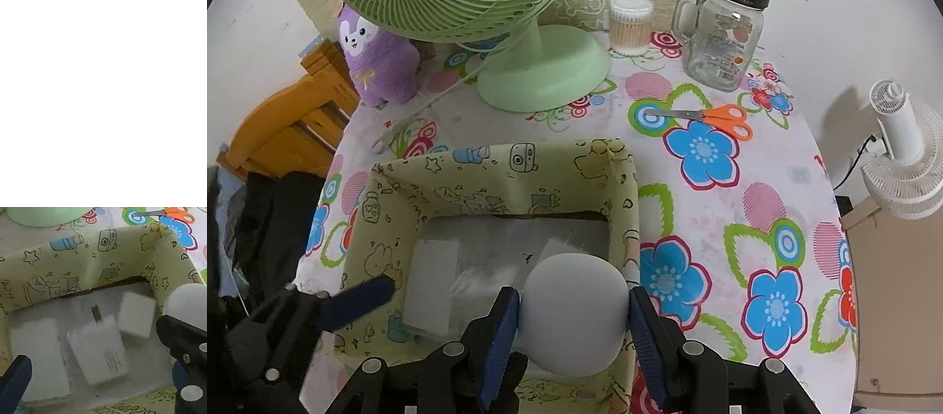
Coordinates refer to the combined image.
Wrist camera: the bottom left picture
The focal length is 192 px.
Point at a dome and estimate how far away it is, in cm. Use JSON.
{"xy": [192, 309], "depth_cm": 11.4}
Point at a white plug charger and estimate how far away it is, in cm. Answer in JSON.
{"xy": [99, 352], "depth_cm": 18.2}
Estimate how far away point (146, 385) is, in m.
0.193
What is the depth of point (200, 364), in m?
0.065
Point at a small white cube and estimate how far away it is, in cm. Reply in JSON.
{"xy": [136, 318], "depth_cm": 19.8}
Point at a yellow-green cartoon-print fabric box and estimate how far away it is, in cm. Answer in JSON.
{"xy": [68, 249], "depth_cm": 15.2}
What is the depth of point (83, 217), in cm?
29.0
